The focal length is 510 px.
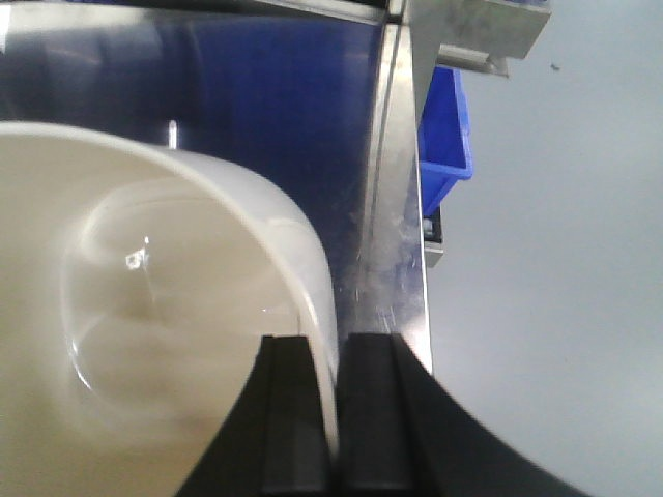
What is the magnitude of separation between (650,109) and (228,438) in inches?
74.26

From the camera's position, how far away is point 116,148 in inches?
5.28

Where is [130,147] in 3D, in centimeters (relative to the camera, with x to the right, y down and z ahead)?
(-4.9, -2.0, 12.5)

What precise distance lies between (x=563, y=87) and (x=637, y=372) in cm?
91.8

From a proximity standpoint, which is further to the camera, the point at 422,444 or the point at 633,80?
the point at 633,80

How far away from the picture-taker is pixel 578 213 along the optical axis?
4.483ft

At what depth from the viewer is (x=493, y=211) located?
1.344 metres

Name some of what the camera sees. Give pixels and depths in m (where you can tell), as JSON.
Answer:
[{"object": "blue crate", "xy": [445, 135]}, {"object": "white bin", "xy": [135, 311], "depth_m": 0.186}, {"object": "steel deck", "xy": [388, 238], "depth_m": 0.413}]

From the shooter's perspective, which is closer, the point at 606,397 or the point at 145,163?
the point at 145,163

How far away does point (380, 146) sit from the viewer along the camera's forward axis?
0.474 meters

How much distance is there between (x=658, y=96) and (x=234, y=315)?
1.895 meters

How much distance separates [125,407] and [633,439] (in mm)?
1213

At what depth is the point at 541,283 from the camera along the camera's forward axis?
4.104 ft

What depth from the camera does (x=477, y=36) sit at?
63.0 centimetres

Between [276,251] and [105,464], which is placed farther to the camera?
[105,464]

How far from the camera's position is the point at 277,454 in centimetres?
7.5

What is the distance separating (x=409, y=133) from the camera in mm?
488

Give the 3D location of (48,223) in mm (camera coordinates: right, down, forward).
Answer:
(-90, -3, 164)
